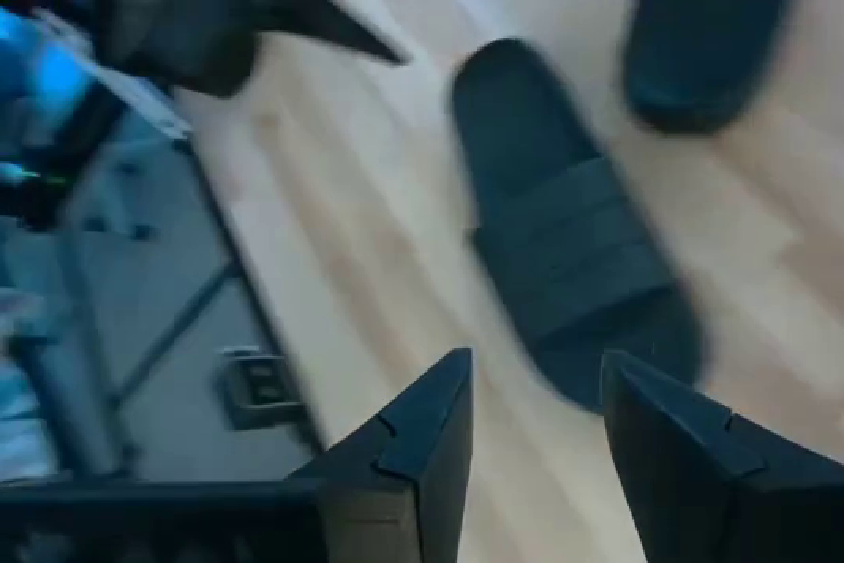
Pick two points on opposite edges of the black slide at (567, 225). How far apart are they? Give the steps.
Actual size ~ 8.2 cm
Opposite edges: (488, 271), (624, 194)
Size in the image = sqrt((624 - 488)**2 + (271 - 194)**2) = 156 px
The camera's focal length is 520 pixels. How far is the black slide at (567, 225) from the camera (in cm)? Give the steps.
Depth = focal length * actual size / size in the image = 520 * 8.2 / 156 = 27.3 cm
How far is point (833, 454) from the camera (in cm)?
23.2
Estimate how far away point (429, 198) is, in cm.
36.0
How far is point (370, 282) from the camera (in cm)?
37.5
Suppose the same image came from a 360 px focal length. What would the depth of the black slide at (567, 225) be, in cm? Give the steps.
Depth = focal length * actual size / size in the image = 360 * 8.2 / 156 = 18.9 cm
